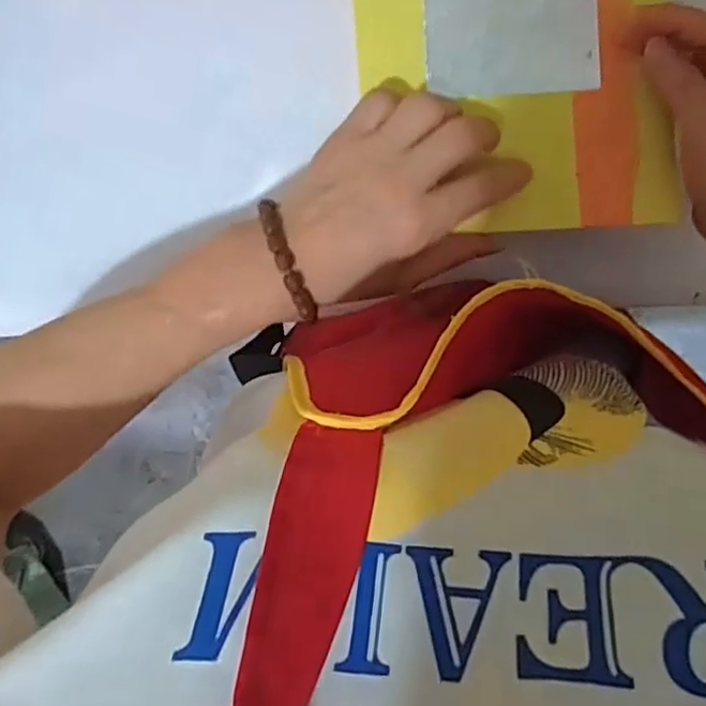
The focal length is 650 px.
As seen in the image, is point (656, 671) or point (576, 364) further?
point (576, 364)

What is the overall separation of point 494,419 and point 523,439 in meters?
0.01

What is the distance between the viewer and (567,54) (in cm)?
30.7

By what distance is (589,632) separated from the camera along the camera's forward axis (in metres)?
0.16

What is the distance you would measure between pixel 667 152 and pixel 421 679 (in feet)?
0.87

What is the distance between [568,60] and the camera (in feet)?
1.01

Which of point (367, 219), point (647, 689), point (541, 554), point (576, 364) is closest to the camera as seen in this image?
point (647, 689)

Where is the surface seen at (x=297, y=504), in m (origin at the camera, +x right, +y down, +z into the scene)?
(-0.013, 0.037, 0.177)

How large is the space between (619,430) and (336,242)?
151 millimetres

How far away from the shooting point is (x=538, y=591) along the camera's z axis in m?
0.17

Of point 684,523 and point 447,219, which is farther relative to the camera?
point 447,219

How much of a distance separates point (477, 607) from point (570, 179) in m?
0.22

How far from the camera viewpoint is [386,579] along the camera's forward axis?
17.2 cm

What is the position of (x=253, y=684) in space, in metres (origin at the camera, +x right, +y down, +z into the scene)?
(-0.019, 0.066, 0.147)

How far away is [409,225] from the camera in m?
0.28

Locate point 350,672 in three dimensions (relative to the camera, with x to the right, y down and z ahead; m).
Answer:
(0.001, 0.072, 0.164)

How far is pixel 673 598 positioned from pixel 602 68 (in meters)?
0.25

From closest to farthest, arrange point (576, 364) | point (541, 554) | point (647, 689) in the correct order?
point (647, 689) → point (541, 554) → point (576, 364)

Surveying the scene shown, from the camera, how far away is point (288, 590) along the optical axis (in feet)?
0.54

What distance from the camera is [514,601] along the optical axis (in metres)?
0.17

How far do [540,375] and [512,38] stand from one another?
195 mm

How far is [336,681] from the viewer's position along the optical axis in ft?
0.53

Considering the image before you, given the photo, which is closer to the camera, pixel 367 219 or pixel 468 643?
pixel 468 643
